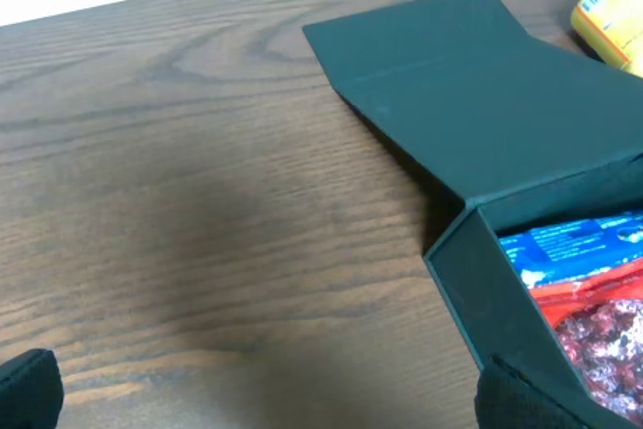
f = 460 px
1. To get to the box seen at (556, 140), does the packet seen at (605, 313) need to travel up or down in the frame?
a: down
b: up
b
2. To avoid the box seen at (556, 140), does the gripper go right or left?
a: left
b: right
a
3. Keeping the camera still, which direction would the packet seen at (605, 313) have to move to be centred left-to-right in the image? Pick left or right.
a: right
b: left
b
